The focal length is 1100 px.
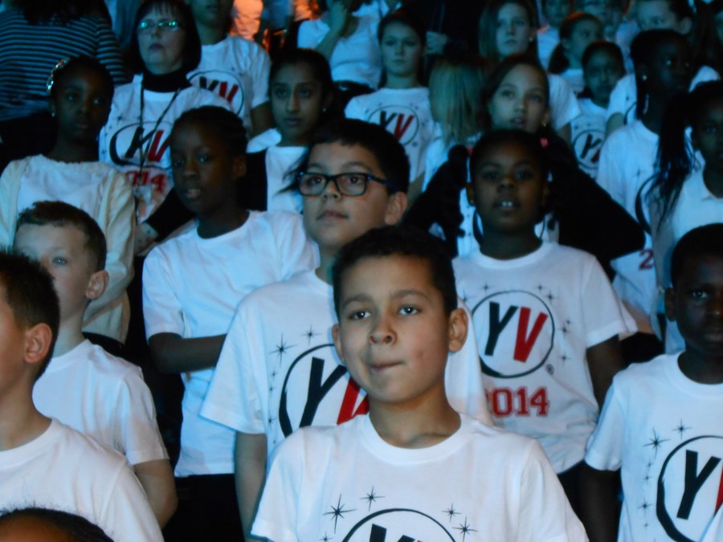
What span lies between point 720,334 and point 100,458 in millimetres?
1617

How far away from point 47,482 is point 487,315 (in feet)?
5.14

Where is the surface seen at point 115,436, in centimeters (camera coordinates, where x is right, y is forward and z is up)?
(-63, 281, -42)

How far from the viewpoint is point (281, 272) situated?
141 inches

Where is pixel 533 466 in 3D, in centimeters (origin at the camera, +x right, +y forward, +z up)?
(35, 222, -40)

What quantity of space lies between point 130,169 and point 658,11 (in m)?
3.55

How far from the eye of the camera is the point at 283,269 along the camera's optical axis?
358cm

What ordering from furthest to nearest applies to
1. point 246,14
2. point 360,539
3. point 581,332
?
point 246,14 → point 581,332 → point 360,539

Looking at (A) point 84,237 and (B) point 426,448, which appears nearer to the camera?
(B) point 426,448

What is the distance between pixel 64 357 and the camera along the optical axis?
9.44ft

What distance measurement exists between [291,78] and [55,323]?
239cm

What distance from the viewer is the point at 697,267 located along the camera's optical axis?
3018mm

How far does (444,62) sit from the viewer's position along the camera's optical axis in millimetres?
5012

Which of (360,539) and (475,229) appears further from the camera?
(475,229)

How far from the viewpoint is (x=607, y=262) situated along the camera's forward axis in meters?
4.33

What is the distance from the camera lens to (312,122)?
15.2 ft

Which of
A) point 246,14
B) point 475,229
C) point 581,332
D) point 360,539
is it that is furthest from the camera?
point 246,14

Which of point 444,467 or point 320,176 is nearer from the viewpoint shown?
point 444,467

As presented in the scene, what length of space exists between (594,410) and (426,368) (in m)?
1.18

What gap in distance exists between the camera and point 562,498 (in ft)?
7.30

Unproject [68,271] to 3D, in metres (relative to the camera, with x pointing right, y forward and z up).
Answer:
(-0.81, 3.03, 0.00)

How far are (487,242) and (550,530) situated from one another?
1545mm

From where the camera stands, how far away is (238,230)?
364 cm
